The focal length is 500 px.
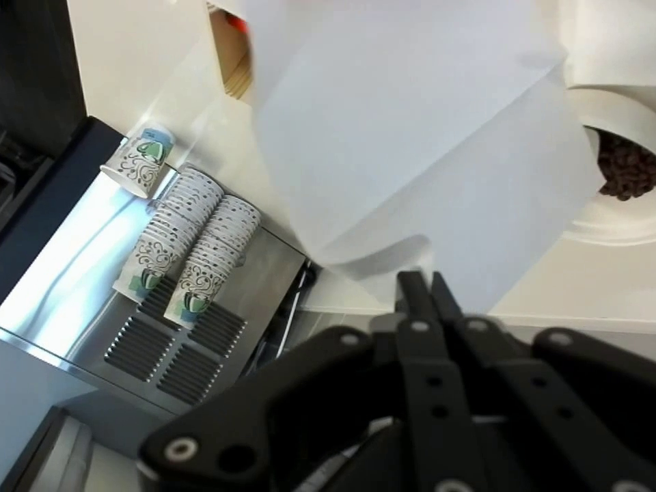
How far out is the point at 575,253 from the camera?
0.526 m

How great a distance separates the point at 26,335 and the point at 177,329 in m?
0.274

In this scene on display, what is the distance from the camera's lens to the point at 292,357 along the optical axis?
11.3 centimetres

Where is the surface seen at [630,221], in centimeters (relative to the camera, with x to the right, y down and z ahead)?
(24.6, -2.0, 40.9)

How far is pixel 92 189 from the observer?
101.2 cm

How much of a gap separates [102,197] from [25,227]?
0.492 feet

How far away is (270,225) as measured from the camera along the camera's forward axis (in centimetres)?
110.5

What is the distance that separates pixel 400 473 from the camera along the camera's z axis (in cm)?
8.2

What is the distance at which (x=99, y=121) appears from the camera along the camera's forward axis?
1.035m

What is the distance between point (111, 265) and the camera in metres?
1.007

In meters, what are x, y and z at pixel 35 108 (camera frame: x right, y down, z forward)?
(-2.967, -1.396, 5.081)

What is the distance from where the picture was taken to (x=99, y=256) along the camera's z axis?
1001 millimetres

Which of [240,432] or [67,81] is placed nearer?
[240,432]

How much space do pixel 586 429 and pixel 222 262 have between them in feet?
3.118

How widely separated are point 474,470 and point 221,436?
0.140 ft

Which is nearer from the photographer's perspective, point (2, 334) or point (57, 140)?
point (2, 334)

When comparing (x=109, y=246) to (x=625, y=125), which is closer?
(x=625, y=125)

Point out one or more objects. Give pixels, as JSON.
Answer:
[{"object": "sheet", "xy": [418, 130]}]
